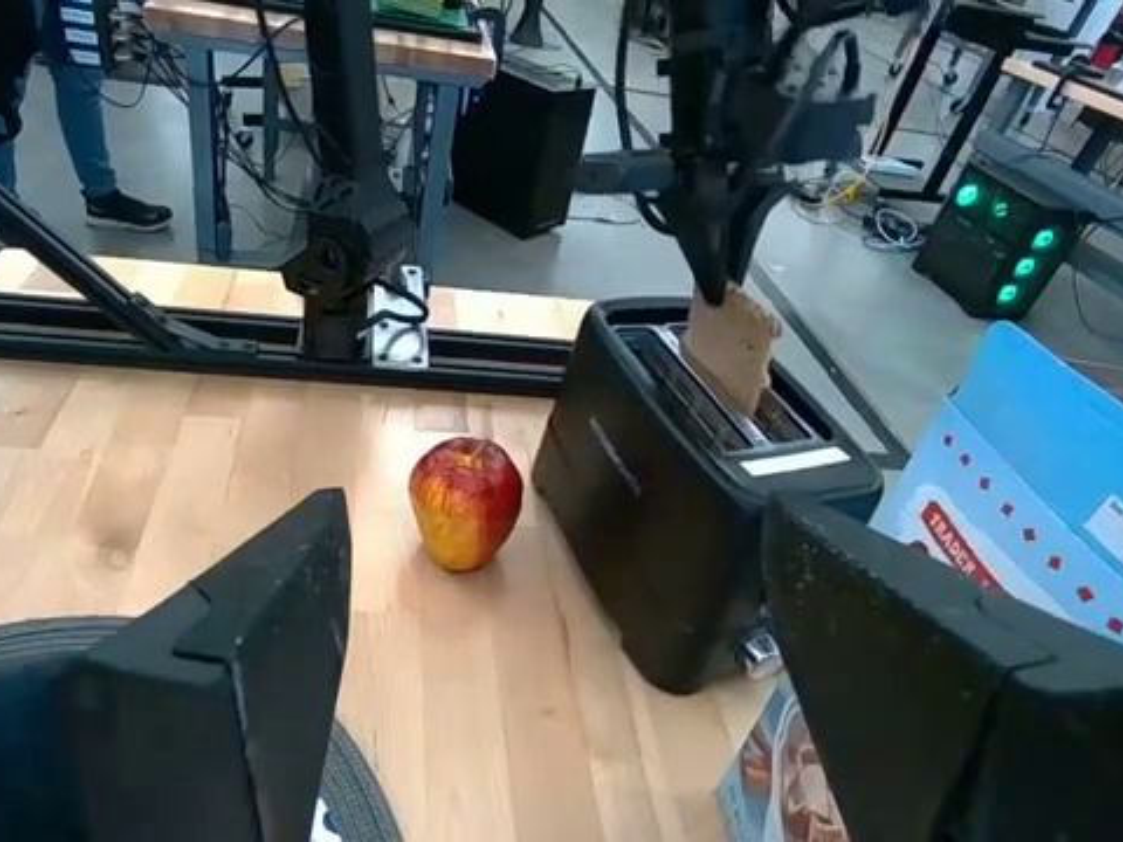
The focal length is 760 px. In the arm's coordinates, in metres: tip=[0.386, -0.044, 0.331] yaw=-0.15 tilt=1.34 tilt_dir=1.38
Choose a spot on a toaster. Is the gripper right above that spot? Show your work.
Toaster: at (651, 504)
Spot straight below the gripper: below the picture
Gap right in the picture ≈ 0.126 m
Gap up in the picture ≈ 0.284 m
Picture right, in the arm's axes = (cos(yaw), sin(yaw)) = (cos(-0.15), sin(-0.15)) = (0.989, -0.149)
Picture up, in the arm's axes = (-sin(yaw), cos(yaw)) = (0.149, 0.989)
Move = gap right · picture right + gap up · picture up = 0.126 · (0.989, -0.149) + 0.284 · (0.149, 0.989) = (0.167, 0.262) m
New position = tip + move = (0.386, -0.044) + (0.167, 0.262) = (0.553, 0.218) m
Length of the move = √(0.167² + 0.262²) = 0.311 m
Lined up (within 0.02 m)? 0.311 ≥ 0.02, so no
